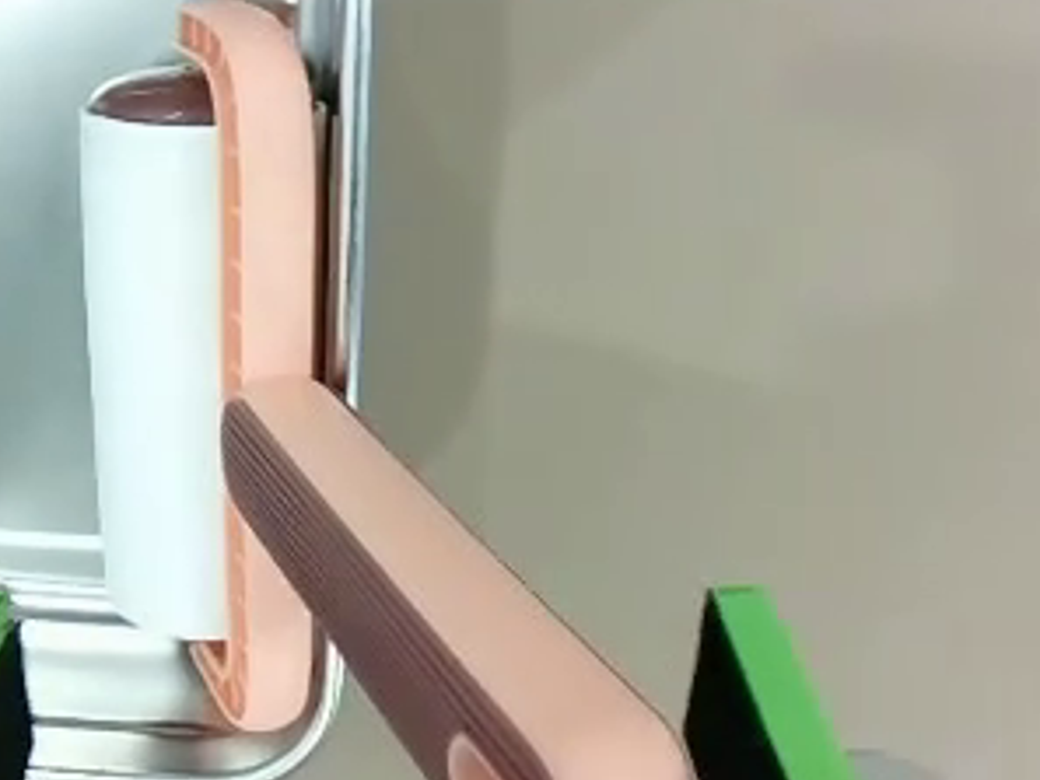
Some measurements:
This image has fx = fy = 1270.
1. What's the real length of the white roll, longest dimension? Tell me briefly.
I make the white roll about 0.10 m.
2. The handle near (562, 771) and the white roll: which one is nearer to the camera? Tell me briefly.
Pretty sure it's the handle.
